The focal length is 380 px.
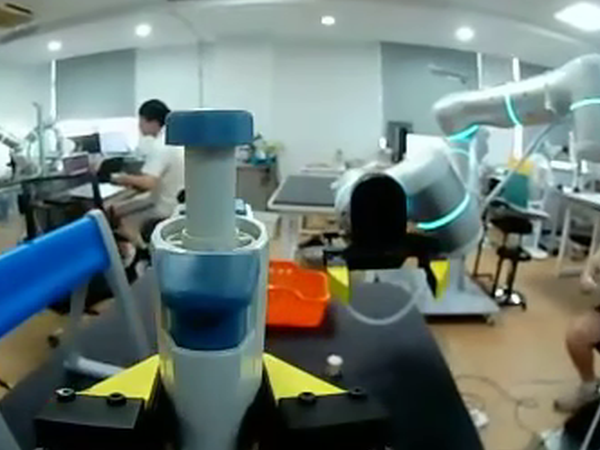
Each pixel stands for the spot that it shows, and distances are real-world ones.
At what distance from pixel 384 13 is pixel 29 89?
18.111ft

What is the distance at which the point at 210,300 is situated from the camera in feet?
0.232

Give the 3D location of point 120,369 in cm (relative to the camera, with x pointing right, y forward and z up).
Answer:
(-26.8, 51.9, -23.1)

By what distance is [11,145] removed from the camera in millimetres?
2293

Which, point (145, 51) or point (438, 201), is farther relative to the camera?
point (145, 51)

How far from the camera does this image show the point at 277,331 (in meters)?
0.721

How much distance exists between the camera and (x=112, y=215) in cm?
262.6

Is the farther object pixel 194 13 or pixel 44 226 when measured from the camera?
pixel 194 13

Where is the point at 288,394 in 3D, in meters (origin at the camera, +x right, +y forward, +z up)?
(-0.001, 0.081, -0.038)

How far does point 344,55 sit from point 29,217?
4908 millimetres

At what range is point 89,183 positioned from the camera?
1.798 m

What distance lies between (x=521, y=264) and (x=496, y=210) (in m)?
1.452

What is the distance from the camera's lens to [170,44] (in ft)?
16.842

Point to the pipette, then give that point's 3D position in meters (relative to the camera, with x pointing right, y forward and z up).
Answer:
[208, 308], at (-0.017, 0.071, -0.016)

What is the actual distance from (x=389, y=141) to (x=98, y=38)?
4.457 metres

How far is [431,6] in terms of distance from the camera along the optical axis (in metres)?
3.572

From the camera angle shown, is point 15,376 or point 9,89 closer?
point 15,376

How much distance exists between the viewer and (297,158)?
218.01 inches
